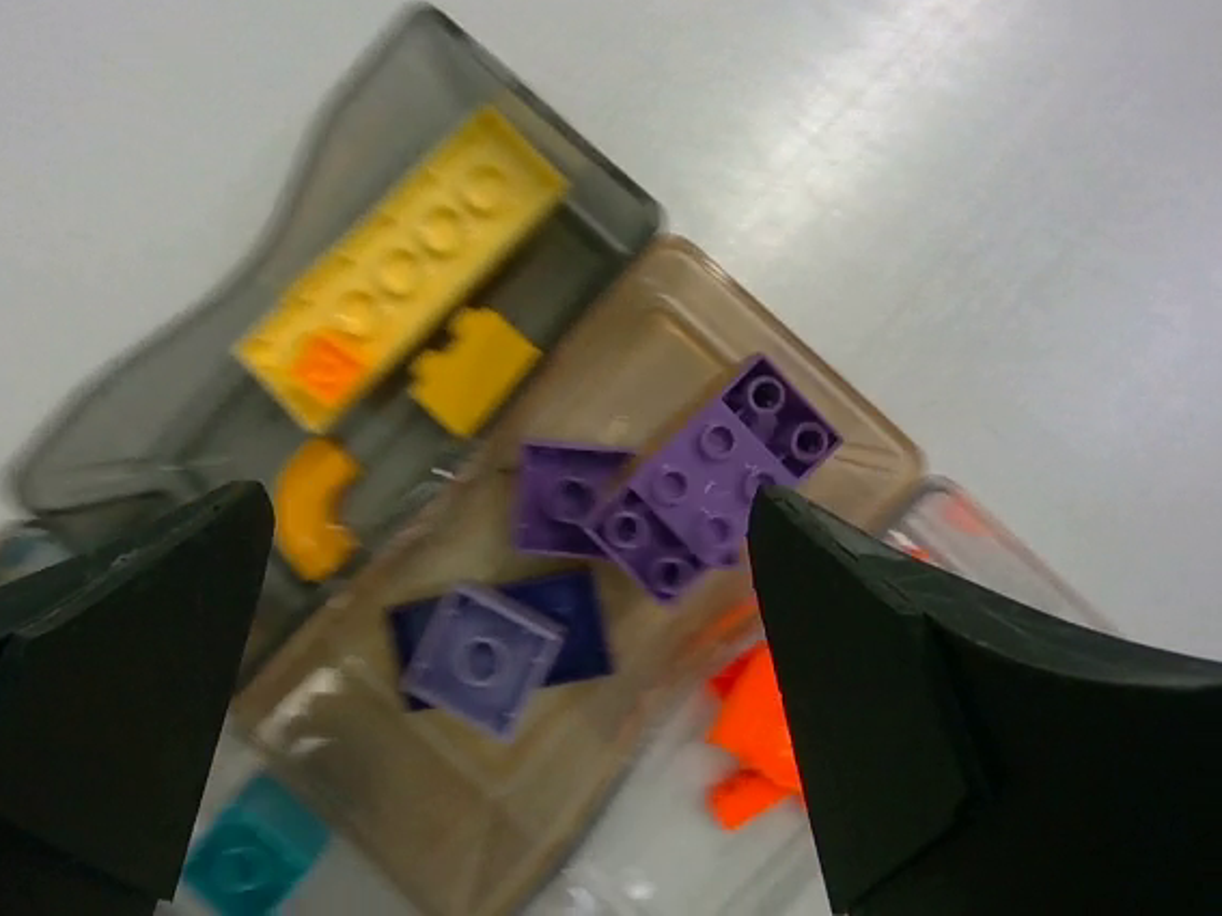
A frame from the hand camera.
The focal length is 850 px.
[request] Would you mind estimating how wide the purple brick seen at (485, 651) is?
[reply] 1.3in
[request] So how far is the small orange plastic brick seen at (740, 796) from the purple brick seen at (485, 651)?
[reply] 3.6in
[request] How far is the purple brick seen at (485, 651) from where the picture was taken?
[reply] 8.9in
